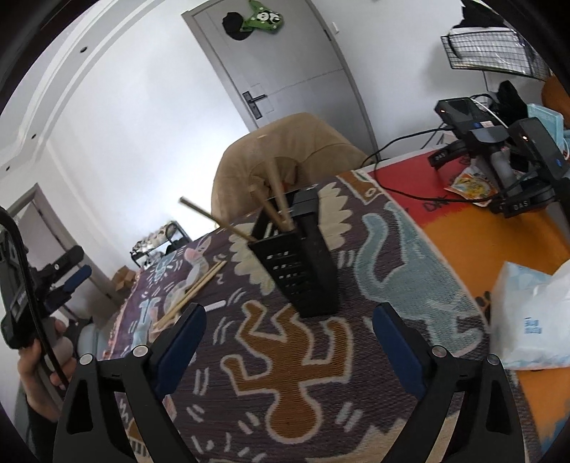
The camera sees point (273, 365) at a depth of 21.8 cm.
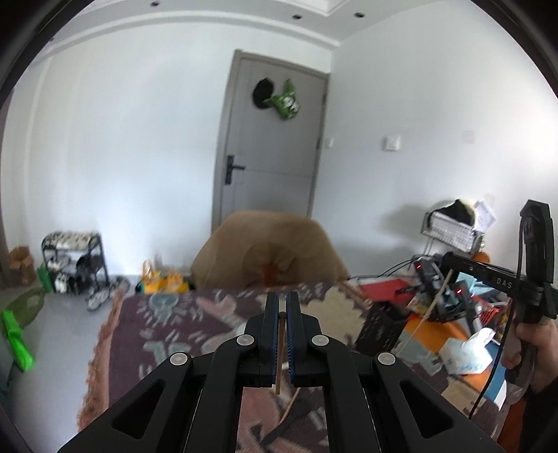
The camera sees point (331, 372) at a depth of 6.2 cm.
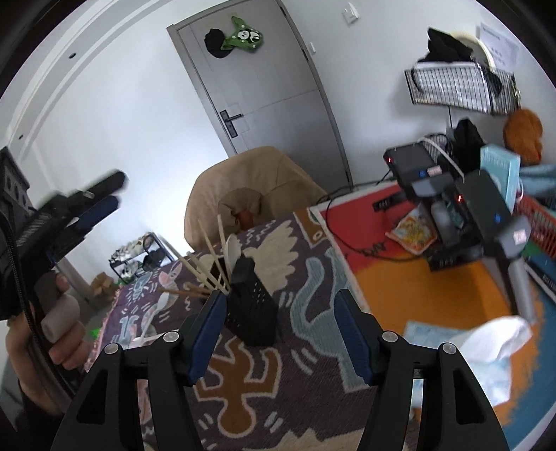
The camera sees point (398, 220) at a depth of 39.5 cm.
